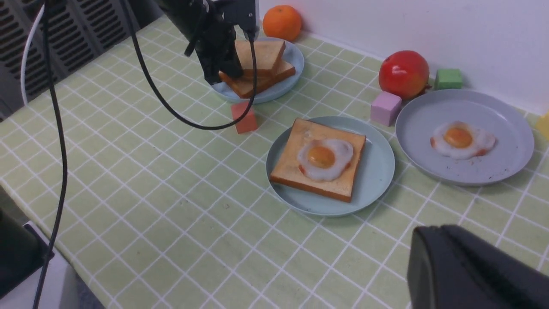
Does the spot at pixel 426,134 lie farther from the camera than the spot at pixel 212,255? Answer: Yes.
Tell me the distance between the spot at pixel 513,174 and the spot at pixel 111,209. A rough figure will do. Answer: 567 mm.
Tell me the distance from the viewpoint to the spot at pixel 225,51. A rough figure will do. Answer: 613 mm.
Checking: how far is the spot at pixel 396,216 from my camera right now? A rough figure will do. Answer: 516 mm.
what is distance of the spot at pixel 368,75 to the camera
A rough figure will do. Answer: 708 mm.
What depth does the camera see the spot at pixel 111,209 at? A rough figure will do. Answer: 585 mm.
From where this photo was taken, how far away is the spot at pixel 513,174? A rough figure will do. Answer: 516 mm.
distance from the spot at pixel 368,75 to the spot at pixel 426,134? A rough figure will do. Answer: 173 mm.
